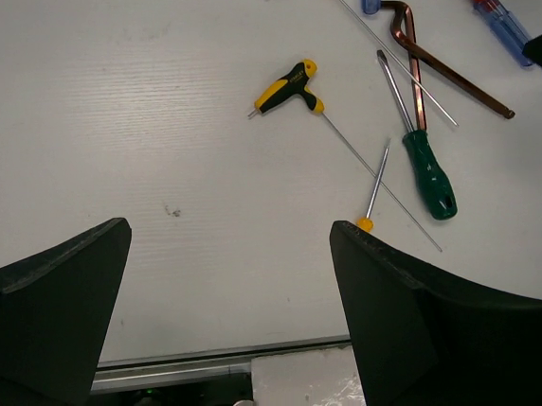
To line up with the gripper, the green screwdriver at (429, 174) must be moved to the left in this image.
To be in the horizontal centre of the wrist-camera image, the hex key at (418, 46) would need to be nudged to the left.
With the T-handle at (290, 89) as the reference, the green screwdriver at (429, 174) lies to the right in the picture.
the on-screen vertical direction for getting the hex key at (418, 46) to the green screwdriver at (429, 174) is down
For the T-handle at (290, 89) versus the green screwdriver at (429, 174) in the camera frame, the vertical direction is up.
